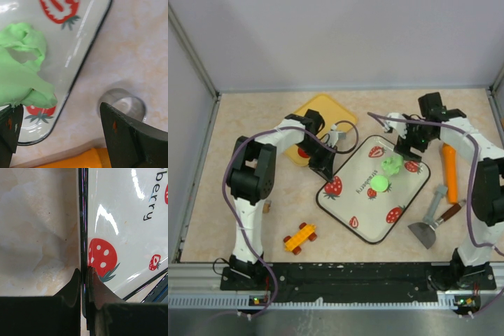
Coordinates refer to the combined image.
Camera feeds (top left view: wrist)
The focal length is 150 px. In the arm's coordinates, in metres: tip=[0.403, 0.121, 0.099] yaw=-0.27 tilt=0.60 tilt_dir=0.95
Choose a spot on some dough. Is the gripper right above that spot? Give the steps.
Dough: at (0, 77)
Going straight down, the gripper lands at: (49, 83)
Error right in the picture ≈ -0.049 m
Error up in the picture ≈ 0.036 m
Picture right, in the arm's axes = (cos(yaw), sin(yaw)) = (cos(-0.27), sin(-0.27)) = (0.964, -0.267)
Picture up, in the arm's axes = (-sin(yaw), cos(yaw)) = (0.267, 0.964)
Move = error right · picture right + error up · picture up = -0.049 · (0.964, -0.267) + 0.036 · (0.267, 0.964) = (-0.038, 0.048) m
Target = tip + move = (0.403, 0.121) + (-0.038, 0.048) = (0.365, 0.169) m
Distance to move = √((-0.038)² + 0.048²) = 0.061 m
Lined up (within 0.02 m)? 0.061 ≥ 0.02, so no
